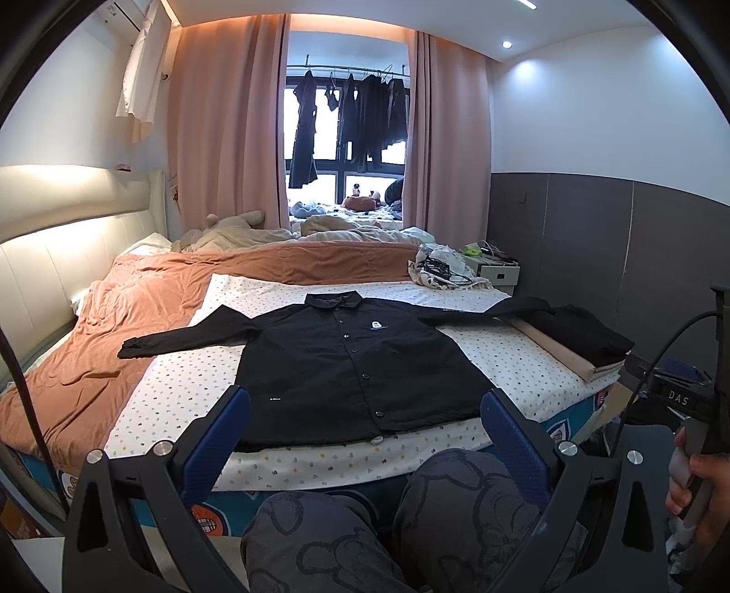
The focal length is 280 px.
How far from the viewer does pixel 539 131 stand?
4.747 feet

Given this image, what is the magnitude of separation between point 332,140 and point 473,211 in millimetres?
1529

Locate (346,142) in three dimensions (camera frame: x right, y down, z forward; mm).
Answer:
(-161, -1604, 2386)

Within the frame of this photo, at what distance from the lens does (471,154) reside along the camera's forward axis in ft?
6.235

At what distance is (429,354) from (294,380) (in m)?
0.286

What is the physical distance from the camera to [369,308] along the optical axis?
839 mm

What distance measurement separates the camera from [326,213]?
231.8cm

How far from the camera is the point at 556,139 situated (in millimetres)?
1311

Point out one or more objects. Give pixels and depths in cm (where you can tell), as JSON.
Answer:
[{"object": "orange blanket", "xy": [114, 328]}, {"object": "black button-up shirt", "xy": [346, 360], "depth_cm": 55.8}, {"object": "cloth", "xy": [458, 264], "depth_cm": 128.8}]

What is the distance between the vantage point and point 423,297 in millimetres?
1015

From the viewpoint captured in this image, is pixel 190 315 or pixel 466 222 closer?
pixel 190 315

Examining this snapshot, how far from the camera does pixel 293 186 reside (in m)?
2.198

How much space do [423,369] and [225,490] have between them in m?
0.410

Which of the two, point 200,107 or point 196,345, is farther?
point 200,107

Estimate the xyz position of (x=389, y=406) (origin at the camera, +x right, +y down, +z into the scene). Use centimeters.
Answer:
(4.2, 15.5, 41.4)

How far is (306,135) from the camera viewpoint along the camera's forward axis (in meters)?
2.074

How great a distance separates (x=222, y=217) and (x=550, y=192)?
2270 mm

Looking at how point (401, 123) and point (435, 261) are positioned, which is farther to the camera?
point (401, 123)
